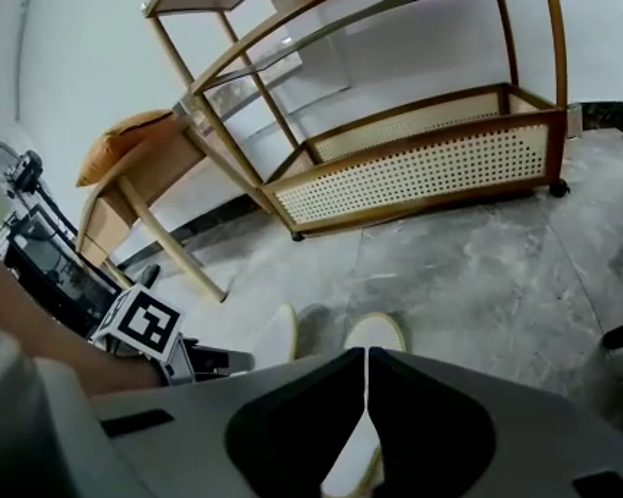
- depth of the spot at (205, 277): 64.0 centimeters
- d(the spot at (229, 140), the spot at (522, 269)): 64.6 centimeters
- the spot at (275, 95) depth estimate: 61.3 centimeters
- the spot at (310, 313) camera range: 44.4 centimeters
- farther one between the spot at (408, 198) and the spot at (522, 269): the spot at (408, 198)
